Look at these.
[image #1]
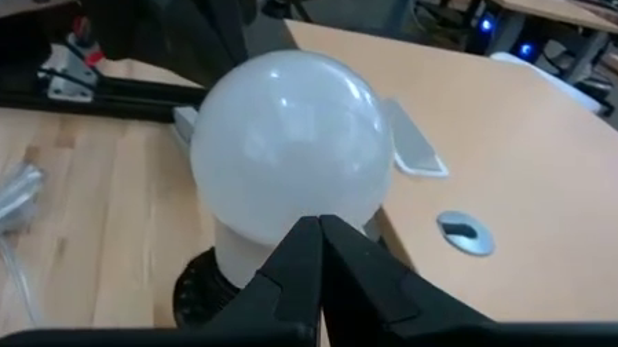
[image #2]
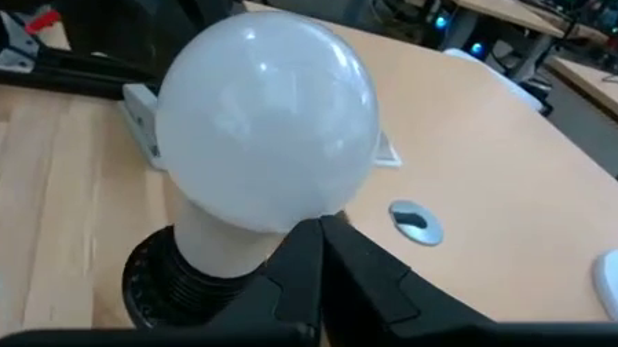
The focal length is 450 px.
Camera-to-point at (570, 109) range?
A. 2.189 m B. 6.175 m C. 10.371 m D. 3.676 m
D. 3.676 m

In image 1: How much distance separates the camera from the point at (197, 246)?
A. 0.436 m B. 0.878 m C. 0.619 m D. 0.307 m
A. 0.436 m

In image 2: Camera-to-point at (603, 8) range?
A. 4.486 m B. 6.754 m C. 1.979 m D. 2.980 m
D. 2.980 m

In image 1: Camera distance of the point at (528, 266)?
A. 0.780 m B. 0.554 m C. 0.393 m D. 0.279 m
B. 0.554 m

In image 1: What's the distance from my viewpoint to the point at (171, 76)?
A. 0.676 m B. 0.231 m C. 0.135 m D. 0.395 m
A. 0.676 m

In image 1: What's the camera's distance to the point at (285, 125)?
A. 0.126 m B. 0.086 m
A. 0.126 m

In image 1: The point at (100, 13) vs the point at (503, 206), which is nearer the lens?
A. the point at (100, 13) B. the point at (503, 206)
A. the point at (100, 13)

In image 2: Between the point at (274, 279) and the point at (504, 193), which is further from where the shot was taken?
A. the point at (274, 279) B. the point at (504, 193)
B. the point at (504, 193)

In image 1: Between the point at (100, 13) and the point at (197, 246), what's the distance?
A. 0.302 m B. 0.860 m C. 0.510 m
A. 0.302 m

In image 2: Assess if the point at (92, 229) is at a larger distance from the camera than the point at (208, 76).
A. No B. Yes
B. Yes

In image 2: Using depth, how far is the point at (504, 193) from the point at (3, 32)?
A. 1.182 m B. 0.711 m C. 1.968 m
B. 0.711 m

